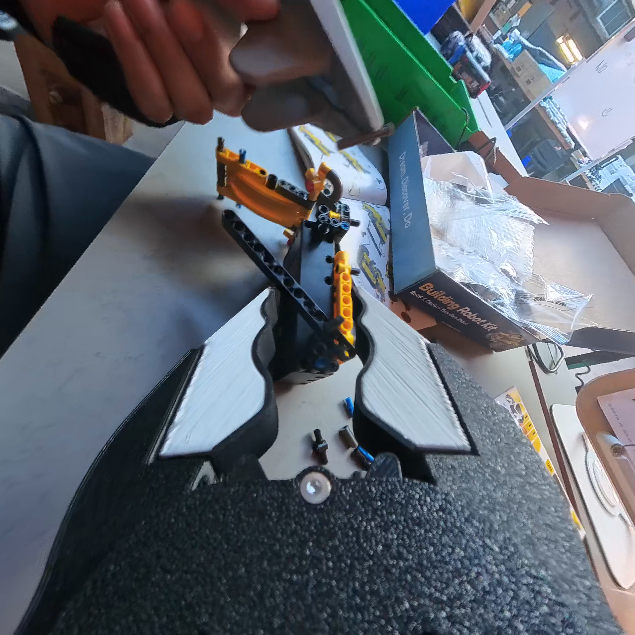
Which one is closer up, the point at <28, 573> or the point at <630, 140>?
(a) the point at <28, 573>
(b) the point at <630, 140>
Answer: (a)
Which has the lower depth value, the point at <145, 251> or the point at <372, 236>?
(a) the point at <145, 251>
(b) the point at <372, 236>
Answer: (a)
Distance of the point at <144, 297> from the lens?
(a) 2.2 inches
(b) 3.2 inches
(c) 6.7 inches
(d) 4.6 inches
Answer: (c)
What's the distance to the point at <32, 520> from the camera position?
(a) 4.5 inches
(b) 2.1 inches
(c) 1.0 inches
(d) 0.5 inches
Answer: (a)
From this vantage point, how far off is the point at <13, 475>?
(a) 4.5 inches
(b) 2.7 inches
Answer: (a)
